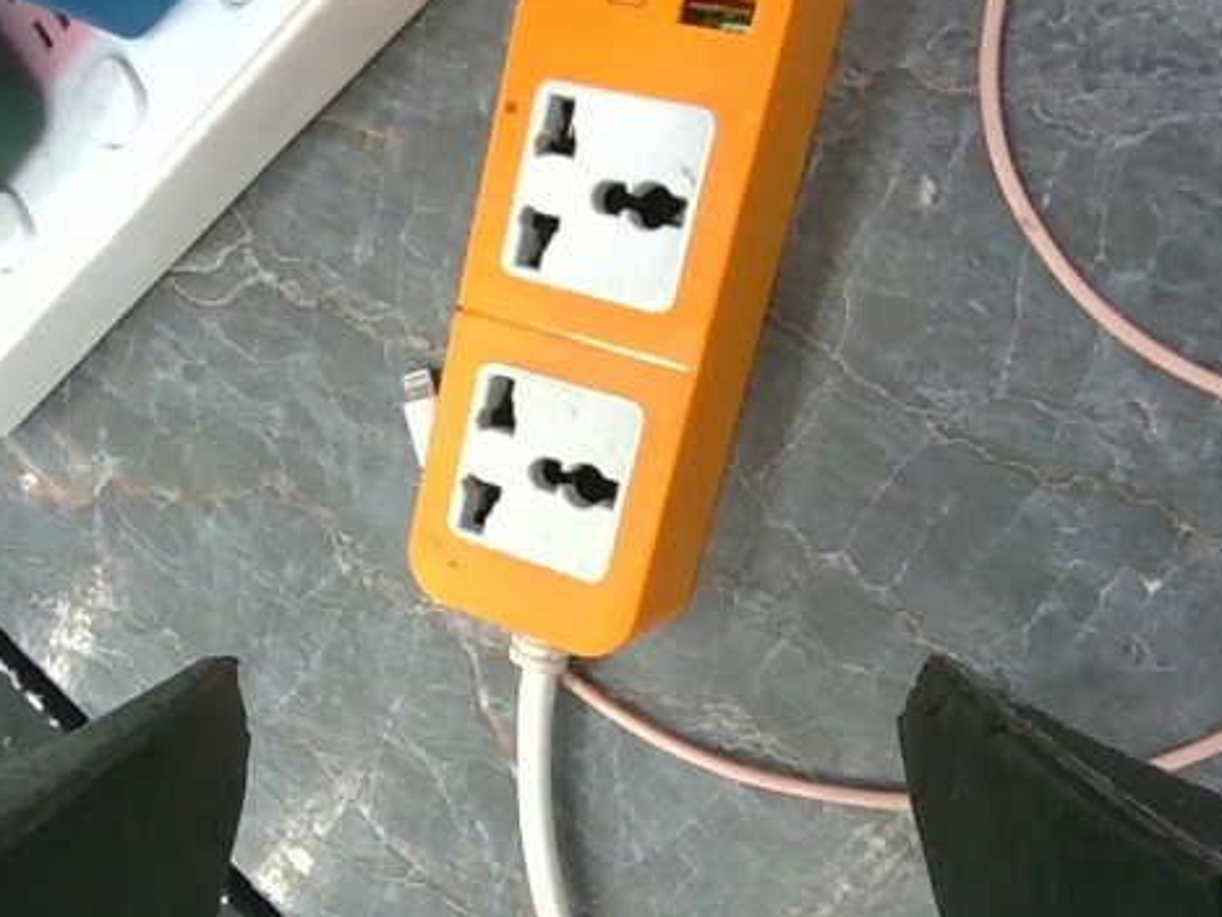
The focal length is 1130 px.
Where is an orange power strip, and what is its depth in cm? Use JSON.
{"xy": [672, 40], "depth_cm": 18.5}
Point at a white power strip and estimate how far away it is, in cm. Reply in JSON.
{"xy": [189, 103], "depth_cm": 22.5}
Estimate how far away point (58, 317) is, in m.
0.26
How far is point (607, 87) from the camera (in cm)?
19.1
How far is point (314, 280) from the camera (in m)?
0.26
